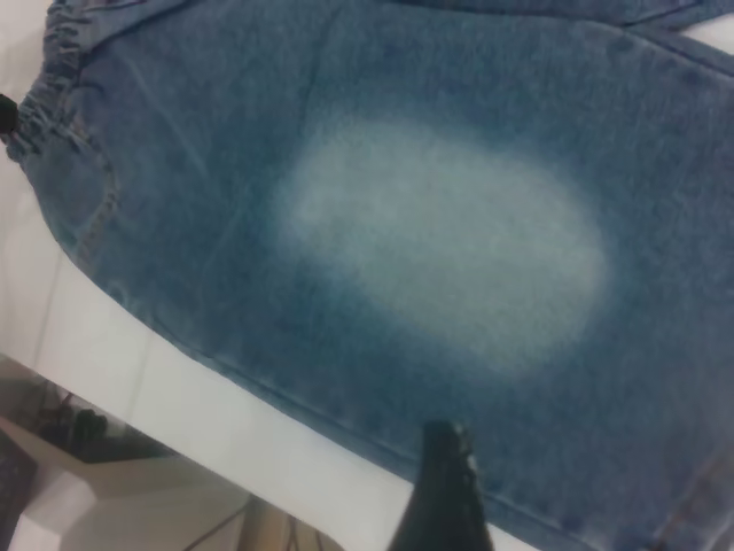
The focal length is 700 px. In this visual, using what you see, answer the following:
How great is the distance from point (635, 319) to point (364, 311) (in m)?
0.133

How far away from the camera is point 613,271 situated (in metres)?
0.295

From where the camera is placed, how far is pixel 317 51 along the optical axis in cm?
39.1

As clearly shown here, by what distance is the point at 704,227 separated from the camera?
27.8 centimetres

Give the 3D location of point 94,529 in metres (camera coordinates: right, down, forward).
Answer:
(-0.422, 0.394, 1.118)

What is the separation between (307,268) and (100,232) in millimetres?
169

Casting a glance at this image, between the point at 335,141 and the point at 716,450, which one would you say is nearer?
the point at 716,450

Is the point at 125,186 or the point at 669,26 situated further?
the point at 125,186

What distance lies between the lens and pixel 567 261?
1.006 ft

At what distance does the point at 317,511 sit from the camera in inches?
14.10

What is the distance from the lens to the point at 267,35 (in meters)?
0.411

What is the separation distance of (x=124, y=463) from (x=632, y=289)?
3.761 ft

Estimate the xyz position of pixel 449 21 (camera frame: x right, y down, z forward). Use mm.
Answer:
(44, -130, 352)

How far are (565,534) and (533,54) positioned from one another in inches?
8.41

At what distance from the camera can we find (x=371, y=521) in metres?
0.342

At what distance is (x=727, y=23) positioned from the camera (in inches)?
11.41

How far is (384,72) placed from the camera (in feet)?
1.211

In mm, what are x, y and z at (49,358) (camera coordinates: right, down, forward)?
(-217, 54, 492)

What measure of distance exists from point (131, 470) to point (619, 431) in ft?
3.633

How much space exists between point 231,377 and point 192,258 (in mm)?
79
